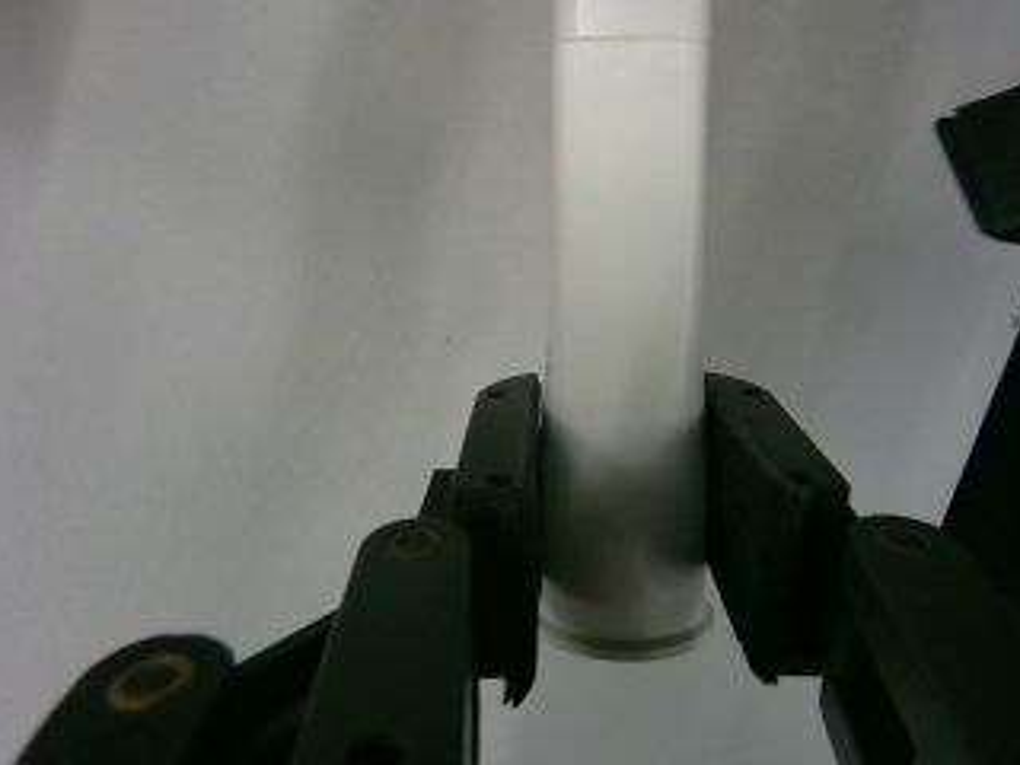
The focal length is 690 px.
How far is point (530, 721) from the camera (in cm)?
19.6
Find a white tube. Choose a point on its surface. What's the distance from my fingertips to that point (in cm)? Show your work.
Where the fingertips would meet: pixel (620, 428), depth ≈ 11.4 cm
White tube: pixel (623, 470), depth ≈ 8.4 cm
Ahead = object depth − fingertip depth = 8.4 − 11.4 = -3.0 cm
Right of the fingertips ≈ -0.2 cm
Down from the fingertips ≈ 0.3 cm
Straight-line distance = √(ahead² + right² + down²) = √((-3.0)² + (-0.2)² + 0.3²) = 3.0 cm
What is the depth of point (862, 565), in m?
0.063
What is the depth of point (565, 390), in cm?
8.5
